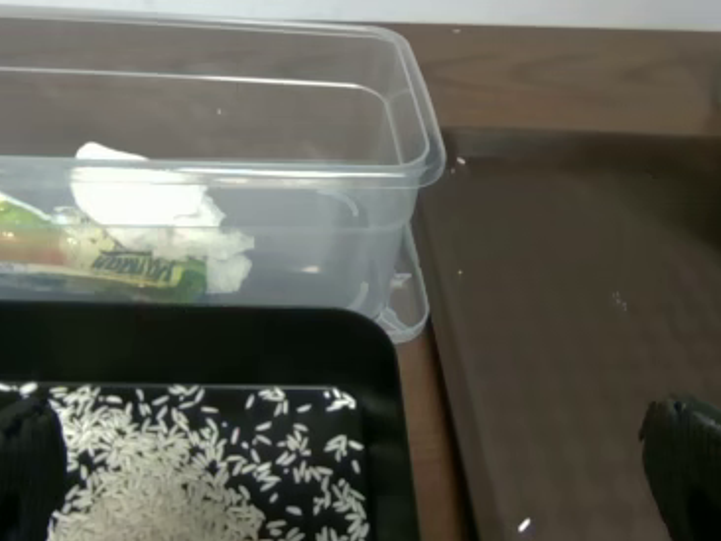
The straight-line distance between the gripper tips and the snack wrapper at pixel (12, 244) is 20.5 centimetres.
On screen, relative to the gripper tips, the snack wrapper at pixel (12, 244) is higher.
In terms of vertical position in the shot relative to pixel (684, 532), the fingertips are further up.
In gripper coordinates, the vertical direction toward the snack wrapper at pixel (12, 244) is down.
